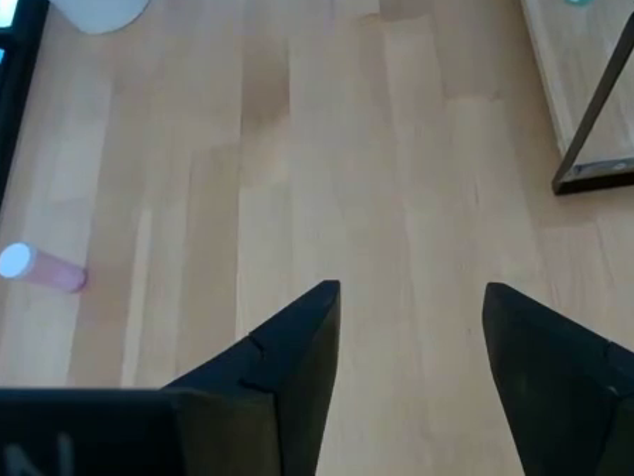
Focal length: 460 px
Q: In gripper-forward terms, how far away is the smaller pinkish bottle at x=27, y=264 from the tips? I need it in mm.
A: roughly 208 mm
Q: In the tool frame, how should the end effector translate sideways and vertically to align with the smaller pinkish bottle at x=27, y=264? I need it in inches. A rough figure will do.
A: left: 10 in and down: 3 in
